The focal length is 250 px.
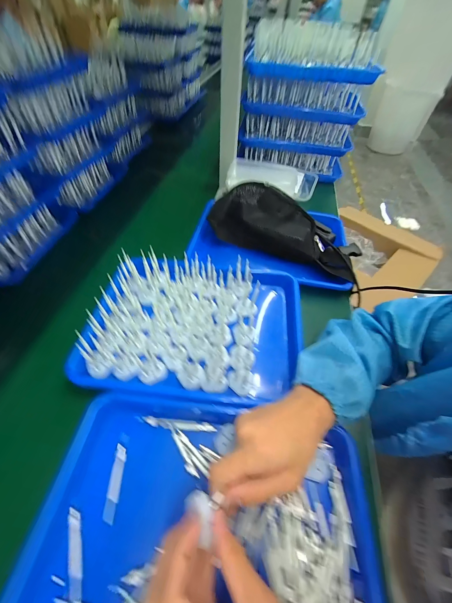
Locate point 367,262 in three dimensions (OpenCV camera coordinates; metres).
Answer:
(0.731, -0.202, 1.275)

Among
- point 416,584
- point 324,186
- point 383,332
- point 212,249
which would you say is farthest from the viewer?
point 324,186

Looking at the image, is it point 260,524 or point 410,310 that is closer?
point 260,524

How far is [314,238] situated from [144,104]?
102.9 centimetres

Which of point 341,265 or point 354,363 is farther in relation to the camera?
point 341,265

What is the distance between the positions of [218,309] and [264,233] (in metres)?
0.202

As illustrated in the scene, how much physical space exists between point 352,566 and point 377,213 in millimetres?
2469

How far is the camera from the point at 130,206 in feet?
2.939

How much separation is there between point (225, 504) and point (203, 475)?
0.083m

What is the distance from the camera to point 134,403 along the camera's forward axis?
1.061 ft

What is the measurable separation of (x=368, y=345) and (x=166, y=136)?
120.1cm

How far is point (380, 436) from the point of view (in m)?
0.316

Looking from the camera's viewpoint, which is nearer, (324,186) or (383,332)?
(383,332)

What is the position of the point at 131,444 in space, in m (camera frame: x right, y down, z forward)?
(-0.119, 0.179, 0.310)

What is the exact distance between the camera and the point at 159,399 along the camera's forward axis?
32.2 centimetres

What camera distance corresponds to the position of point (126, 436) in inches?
12.37

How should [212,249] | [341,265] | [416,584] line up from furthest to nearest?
[212,249] > [341,265] > [416,584]

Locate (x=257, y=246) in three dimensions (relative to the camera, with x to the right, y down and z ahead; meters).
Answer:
(0.068, -0.119, 0.539)

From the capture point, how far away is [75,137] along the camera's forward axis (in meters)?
0.594

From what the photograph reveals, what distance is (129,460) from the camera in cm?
30.0

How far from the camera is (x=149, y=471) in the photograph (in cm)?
29.7

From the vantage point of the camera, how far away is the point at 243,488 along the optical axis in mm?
219

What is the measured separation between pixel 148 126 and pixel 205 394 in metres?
1.146
